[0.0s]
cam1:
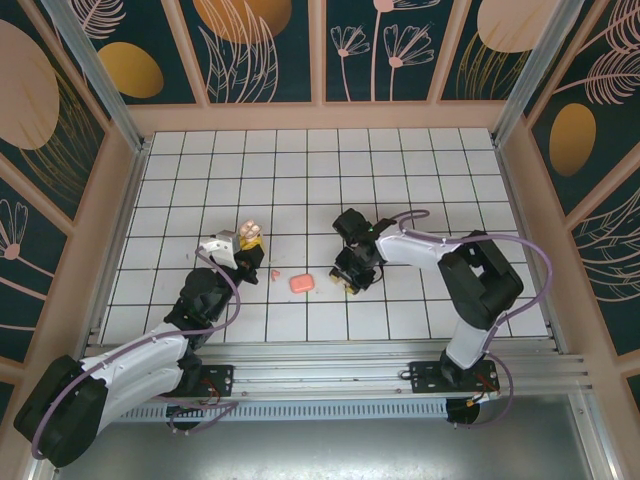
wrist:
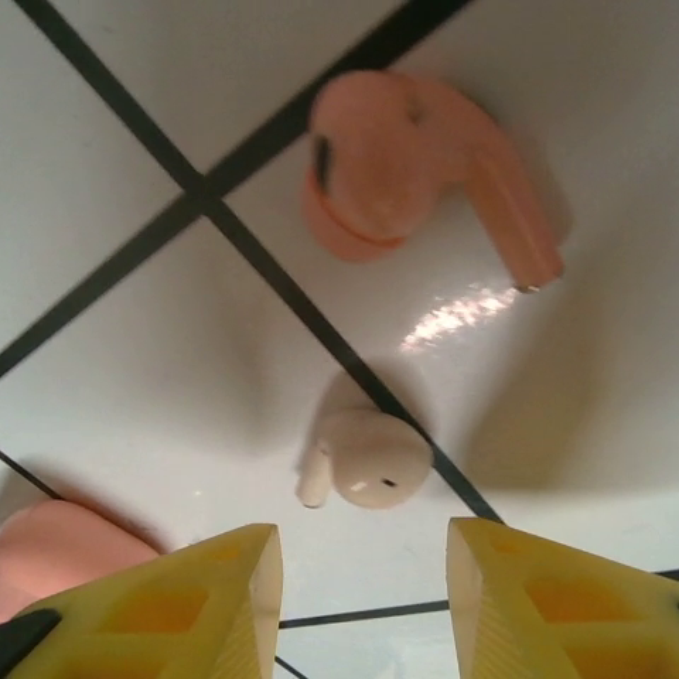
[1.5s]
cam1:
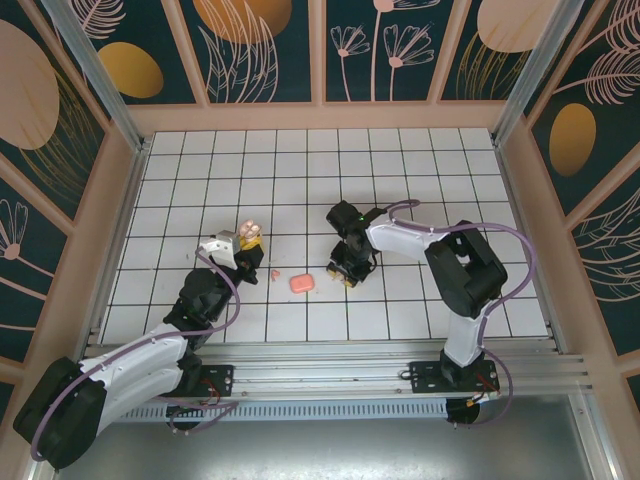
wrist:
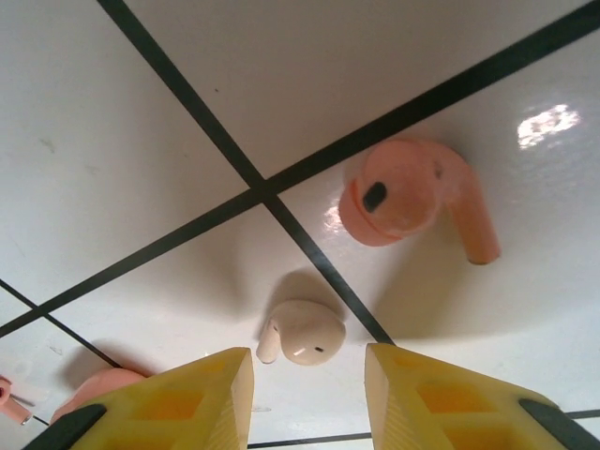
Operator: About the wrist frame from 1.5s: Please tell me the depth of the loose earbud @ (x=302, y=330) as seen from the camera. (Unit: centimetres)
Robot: 9.1 cm
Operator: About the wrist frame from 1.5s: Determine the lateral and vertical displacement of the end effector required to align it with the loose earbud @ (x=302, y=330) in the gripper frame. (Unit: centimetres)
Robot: left: 0.1 cm and up: 0.9 cm
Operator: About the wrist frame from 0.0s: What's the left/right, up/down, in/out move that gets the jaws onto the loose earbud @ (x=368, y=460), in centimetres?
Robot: right: 0.1 cm, up: 1.9 cm and back: 0.0 cm
